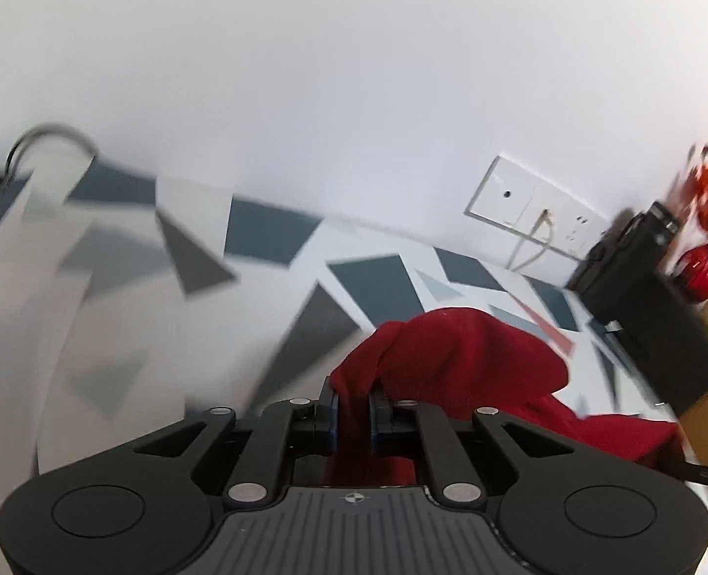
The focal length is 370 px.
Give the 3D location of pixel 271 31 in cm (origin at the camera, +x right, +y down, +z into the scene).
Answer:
(-7.9, -24.5, 28.3)

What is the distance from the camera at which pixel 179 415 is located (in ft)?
0.609

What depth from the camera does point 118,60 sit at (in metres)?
0.259

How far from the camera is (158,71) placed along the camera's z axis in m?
0.281

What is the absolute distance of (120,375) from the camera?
185mm

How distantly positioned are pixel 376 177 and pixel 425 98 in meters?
0.108

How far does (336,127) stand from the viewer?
36.1 centimetres

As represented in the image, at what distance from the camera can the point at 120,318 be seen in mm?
214

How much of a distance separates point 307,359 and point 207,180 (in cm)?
23.9

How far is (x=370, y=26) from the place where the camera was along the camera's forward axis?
0.966ft

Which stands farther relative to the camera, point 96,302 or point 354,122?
point 354,122

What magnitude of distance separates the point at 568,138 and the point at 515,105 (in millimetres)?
105

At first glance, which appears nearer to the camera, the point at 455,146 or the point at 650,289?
the point at 455,146

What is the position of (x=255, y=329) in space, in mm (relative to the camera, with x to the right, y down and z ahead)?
(-71, 30, 259)

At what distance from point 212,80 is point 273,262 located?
7.71 inches

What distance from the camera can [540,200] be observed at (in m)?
0.457

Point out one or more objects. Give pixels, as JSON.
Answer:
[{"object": "garment", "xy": [450, 361]}]

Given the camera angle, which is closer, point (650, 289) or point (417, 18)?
point (417, 18)
